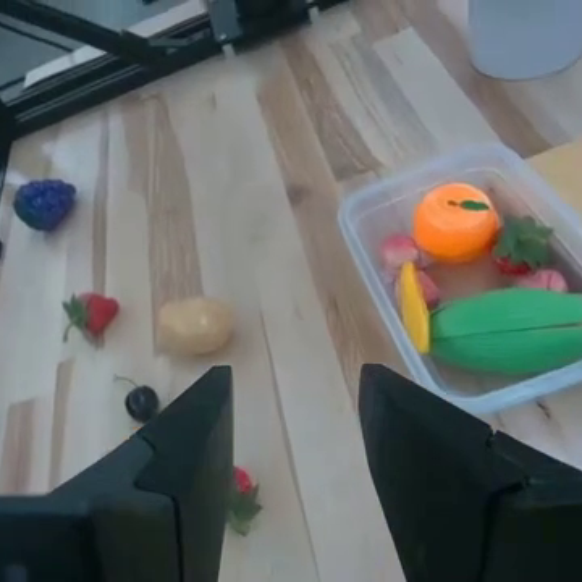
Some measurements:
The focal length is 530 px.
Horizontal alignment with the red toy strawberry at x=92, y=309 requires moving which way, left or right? left
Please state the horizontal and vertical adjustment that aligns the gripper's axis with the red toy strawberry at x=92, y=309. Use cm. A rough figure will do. left 14, down 10
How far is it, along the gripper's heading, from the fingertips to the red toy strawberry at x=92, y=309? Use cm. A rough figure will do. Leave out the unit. 30
